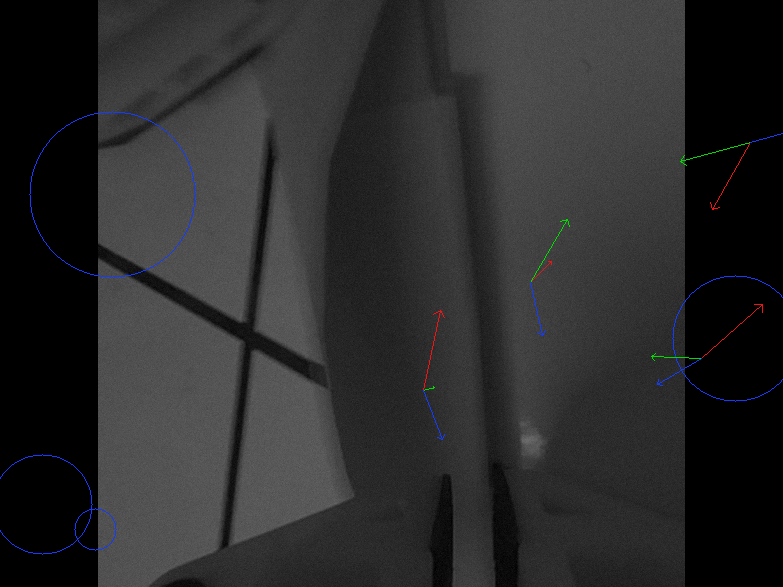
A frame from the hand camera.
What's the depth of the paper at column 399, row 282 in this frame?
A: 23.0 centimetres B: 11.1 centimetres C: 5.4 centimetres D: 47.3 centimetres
B

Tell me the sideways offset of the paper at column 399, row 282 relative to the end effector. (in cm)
1.2 centimetres to the left

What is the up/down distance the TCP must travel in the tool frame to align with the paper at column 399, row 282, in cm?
1.8 centimetres up

